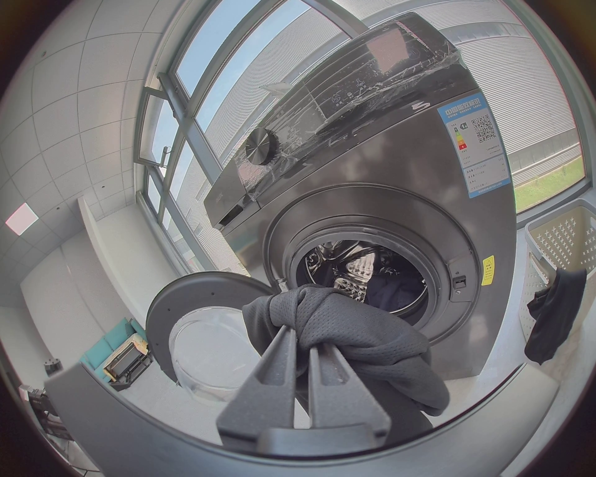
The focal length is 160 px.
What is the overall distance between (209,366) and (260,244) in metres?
0.36

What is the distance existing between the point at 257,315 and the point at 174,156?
239.2cm

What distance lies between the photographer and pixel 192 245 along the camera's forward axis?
2311 mm

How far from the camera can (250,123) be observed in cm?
104.4

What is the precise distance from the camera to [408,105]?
4.80 inches

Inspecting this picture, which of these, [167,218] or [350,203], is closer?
[350,203]

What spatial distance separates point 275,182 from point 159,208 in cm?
368.6

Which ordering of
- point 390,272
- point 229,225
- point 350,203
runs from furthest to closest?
point 390,272 → point 229,225 → point 350,203

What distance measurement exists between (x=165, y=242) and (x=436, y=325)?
4.21m

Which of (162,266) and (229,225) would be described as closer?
(229,225)

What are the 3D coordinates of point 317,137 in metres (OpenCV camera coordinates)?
(0.024, -0.129, 0.186)

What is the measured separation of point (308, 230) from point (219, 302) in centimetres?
27.6

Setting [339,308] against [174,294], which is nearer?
[339,308]

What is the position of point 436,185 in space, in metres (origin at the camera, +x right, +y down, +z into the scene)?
(0.164, -0.063, 0.149)

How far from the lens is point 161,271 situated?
9.270 ft

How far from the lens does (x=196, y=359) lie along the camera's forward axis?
321 mm

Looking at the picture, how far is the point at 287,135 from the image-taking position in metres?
0.20

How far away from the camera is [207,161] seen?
4.160 feet

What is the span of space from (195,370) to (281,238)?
1.475 feet

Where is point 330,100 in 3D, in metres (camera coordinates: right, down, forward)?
(0.039, -0.167, 0.156)

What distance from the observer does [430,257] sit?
0.655ft

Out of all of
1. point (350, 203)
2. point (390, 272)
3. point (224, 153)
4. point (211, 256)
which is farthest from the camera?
point (211, 256)

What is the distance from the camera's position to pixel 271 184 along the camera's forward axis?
262 millimetres
